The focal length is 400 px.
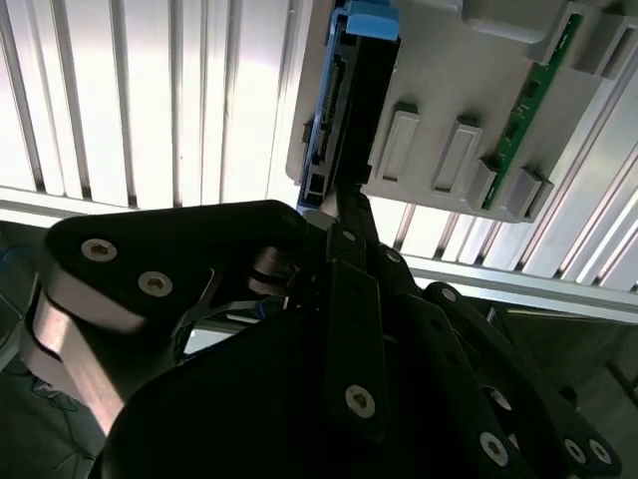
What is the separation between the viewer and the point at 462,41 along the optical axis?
0.261 m

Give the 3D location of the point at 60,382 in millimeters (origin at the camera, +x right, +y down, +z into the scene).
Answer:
(-56, 32, 85)

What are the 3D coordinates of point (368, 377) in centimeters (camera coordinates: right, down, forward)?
(0.9, 2.5, 7.0)

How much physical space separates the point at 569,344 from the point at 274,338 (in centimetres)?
166.4

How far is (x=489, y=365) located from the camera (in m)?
0.104

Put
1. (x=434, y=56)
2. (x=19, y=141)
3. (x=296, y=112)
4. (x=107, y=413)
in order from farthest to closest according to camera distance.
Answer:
(x=19, y=141) > (x=296, y=112) > (x=434, y=56) > (x=107, y=413)

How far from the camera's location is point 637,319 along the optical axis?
1.300 feet

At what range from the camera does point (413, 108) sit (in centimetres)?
28.3

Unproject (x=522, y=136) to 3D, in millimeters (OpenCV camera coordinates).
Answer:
(139, -69, 267)

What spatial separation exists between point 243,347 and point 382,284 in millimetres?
52

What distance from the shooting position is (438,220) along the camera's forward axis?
34.3 cm

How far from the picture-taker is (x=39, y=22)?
271mm

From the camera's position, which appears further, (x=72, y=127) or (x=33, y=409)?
(x=33, y=409)

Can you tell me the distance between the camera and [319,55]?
0.886 ft

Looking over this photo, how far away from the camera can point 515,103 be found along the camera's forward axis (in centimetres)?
28.0

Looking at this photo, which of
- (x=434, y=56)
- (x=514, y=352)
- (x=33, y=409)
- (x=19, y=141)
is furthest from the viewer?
(x=33, y=409)

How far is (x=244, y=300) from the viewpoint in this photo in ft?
0.353

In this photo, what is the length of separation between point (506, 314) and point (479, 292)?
1.073 metres

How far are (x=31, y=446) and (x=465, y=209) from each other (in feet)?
8.538

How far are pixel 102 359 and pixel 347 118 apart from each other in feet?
0.366

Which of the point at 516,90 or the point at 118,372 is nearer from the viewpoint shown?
the point at 118,372

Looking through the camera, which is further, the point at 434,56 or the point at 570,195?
the point at 570,195

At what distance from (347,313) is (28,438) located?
2.631 metres
